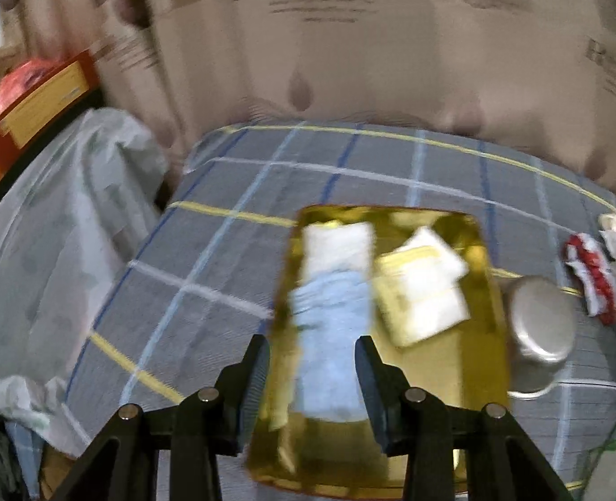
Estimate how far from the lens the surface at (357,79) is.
~0.371 meters

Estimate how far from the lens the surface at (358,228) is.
~0.233 meters

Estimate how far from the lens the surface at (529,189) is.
~0.303 meters

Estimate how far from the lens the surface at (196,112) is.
~0.433 meters

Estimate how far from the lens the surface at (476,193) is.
~0.308 meters

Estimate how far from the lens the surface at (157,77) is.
~0.353 meters

